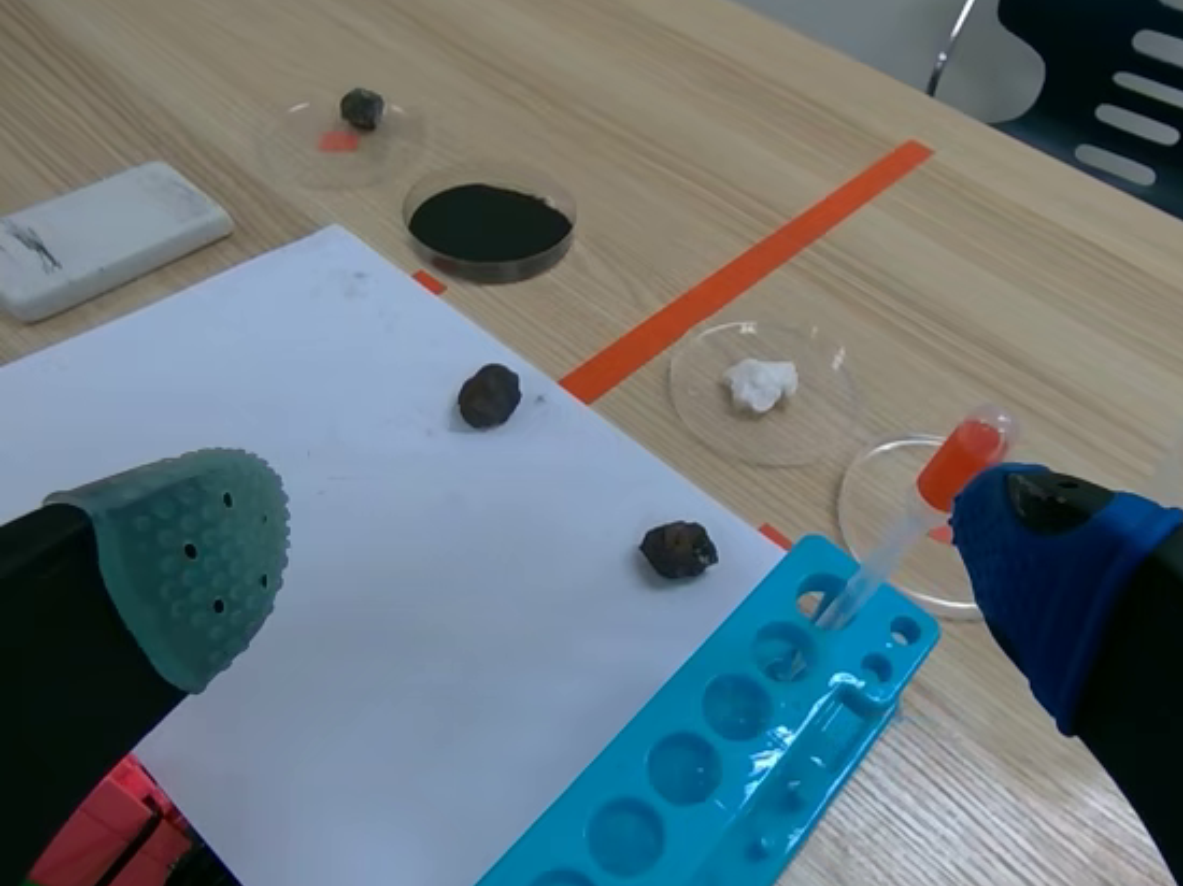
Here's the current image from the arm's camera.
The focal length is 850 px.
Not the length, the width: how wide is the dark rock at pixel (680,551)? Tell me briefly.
24 millimetres or so.
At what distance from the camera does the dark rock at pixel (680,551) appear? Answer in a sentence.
The camera is 319 millimetres from the dark rock at pixel (680,551).
